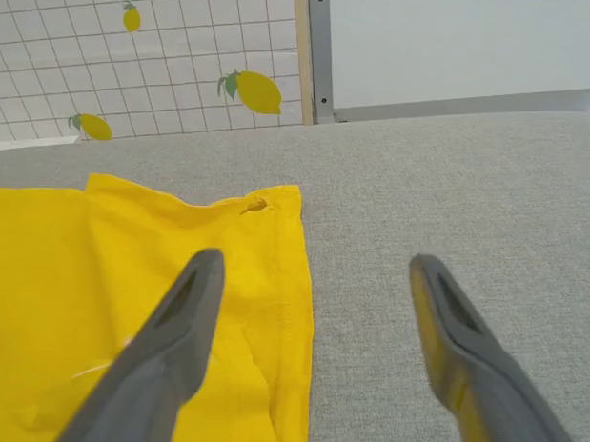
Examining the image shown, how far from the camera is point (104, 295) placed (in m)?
0.244

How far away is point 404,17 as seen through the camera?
3.258ft

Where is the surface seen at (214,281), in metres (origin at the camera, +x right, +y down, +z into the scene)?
(-0.017, 0.013, 0.097)

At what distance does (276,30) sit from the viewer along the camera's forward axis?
0.841m

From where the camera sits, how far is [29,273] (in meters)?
0.264

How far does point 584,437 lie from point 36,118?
1017mm

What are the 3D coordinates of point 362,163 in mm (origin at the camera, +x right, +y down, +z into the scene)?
(52, -43, 357)

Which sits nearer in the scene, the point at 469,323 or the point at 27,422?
the point at 469,323

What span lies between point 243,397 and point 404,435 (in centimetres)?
6.5

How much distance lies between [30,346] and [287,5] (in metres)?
0.743

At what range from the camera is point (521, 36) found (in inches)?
40.47

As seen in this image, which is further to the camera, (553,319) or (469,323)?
(553,319)

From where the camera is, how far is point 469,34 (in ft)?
3.348

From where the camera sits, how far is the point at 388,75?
1069 mm

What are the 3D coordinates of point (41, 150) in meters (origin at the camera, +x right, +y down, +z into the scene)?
(-0.226, -0.062, 0.417)

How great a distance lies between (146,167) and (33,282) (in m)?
0.142

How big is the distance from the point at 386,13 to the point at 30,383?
98.4 centimetres

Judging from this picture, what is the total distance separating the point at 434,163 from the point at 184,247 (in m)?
0.196

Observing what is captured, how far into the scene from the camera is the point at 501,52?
1047 millimetres

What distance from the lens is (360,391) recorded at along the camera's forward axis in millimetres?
199

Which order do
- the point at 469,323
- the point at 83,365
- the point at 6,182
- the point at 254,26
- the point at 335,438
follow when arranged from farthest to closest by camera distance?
the point at 254,26
the point at 6,182
the point at 83,365
the point at 335,438
the point at 469,323

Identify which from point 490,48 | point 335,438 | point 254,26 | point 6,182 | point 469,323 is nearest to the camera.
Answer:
point 469,323

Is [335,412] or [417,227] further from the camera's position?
[417,227]
